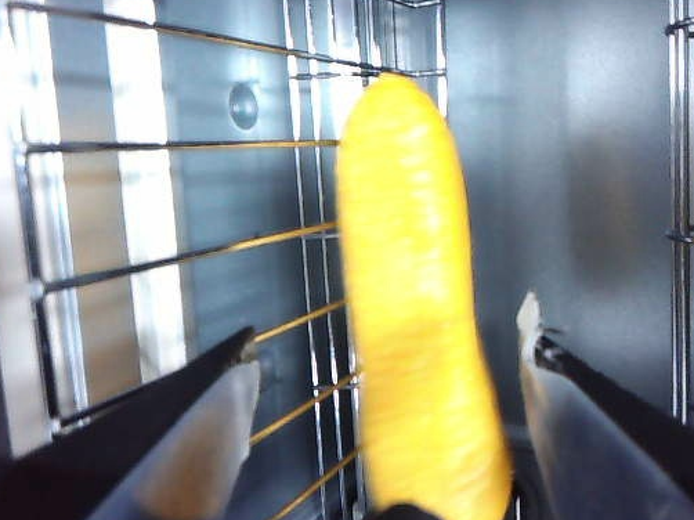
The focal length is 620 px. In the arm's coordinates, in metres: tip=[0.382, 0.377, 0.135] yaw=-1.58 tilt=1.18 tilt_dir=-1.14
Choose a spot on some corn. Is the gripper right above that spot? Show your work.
Corn: pixel (418, 335)
Spot straight below the gripper: (393, 343)
Error right in the image ~ -0.003 m
Error up in the image ~ 0.003 m
Image right, in the arm's axes = (cos(yaw), sin(yaw)) = (cos(-1.58), sin(-1.58)) = (-0.009, -1.000)
Image up, in the arm's axes = (-sin(yaw), cos(yaw)) = (1.000, -0.009)
Move = error right * image right + error up * image up = -0.003 * (-0.009, -1.000) + 0.003 * (1.000, -0.009) = (0.003, 0.003) m
Goal = tip + move = (0.382, 0.377) + (0.003, 0.003) = (0.385, 0.380) m
Length of the move = sqrt(0.003**2 + 0.003**2) = 0.004 m
Lined up (within 0.02 m)? 0.004 < 0.02, so yes
